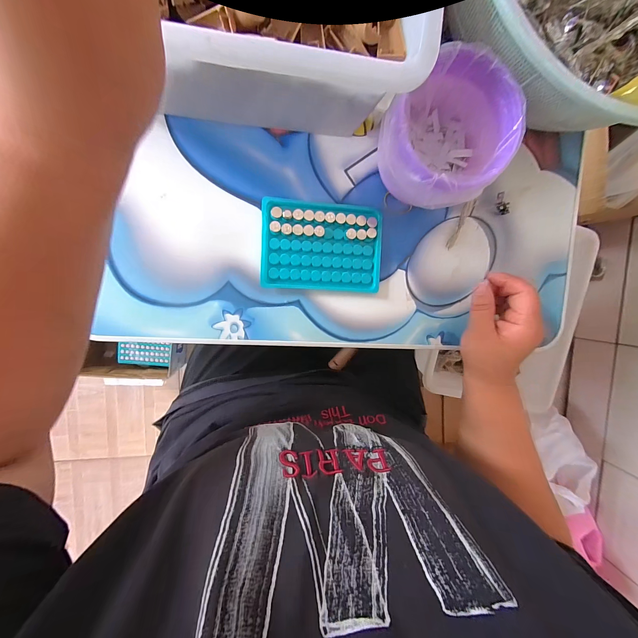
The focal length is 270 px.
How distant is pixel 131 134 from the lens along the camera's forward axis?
12.2 cm

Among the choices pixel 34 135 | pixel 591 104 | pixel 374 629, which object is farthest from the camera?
pixel 591 104

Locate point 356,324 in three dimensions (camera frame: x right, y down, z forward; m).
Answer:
(0.044, 0.007, 0.316)

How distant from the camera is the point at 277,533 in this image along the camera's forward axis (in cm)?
16.5

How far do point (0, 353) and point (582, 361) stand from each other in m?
1.36

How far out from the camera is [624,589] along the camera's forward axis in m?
0.82

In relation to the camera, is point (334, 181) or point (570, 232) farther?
point (570, 232)

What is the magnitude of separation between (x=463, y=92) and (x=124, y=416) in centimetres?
102.3

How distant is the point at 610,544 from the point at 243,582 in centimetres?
135.3

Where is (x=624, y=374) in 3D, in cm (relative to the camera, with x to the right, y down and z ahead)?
(94.5, 17.1, 83.2)

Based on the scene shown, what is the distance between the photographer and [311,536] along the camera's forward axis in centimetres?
16.6

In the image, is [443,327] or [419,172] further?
[443,327]

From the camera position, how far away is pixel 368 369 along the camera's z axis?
0.37 metres

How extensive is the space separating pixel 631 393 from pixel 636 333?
0.19m

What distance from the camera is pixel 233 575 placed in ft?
0.46

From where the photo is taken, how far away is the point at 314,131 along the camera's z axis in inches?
11.33

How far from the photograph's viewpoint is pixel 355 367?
0.37 m

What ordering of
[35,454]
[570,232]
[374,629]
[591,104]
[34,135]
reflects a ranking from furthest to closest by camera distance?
1. [570,232]
2. [591,104]
3. [35,454]
4. [374,629]
5. [34,135]

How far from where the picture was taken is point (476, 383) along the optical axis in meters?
0.30

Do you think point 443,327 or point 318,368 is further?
point 318,368

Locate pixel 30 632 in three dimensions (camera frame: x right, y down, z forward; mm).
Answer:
(-120, 130, 112)

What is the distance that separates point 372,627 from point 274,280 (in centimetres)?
26.6

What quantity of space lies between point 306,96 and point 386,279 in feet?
0.62
